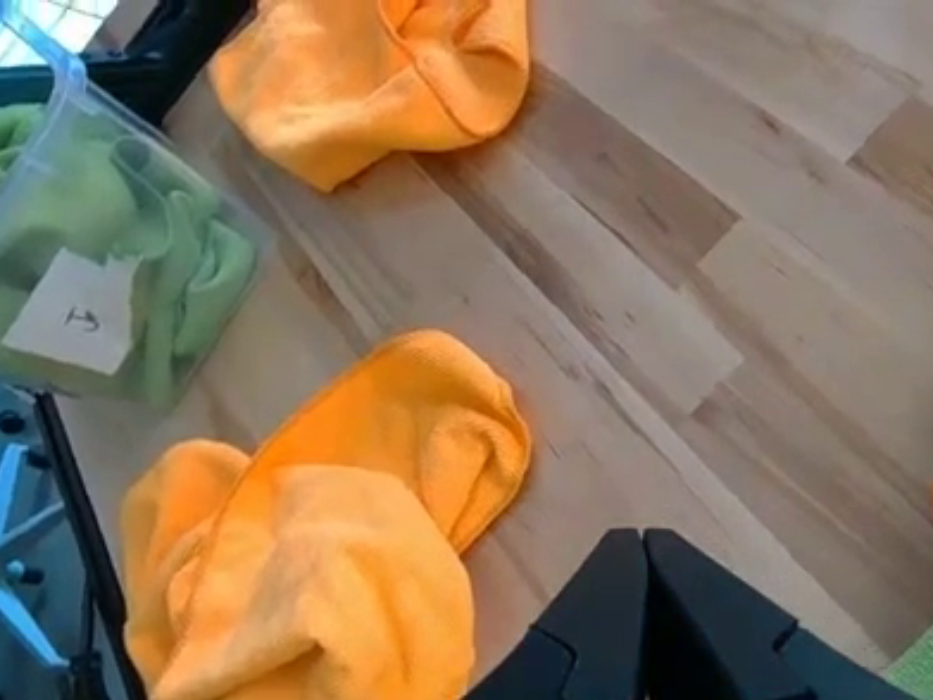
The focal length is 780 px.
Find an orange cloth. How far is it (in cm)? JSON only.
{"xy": [293, 575], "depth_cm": 33.5}
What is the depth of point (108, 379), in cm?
45.8
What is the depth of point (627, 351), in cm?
35.4
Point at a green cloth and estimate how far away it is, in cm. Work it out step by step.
Position in the image: (110, 203)
Opposite edges: (70, 391), (115, 119)
Size in pixels = sqrt((115 - 70)^2 + (391 - 119)^2) = 276 px
Actual size ≈ 15.5 cm
Distance from the camera = focal length * actual size / size in pixels = 780 * 15.5 / 276 = 43.8 cm
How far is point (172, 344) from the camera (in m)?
0.475
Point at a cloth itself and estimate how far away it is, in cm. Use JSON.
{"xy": [353, 82], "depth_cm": 47.6}
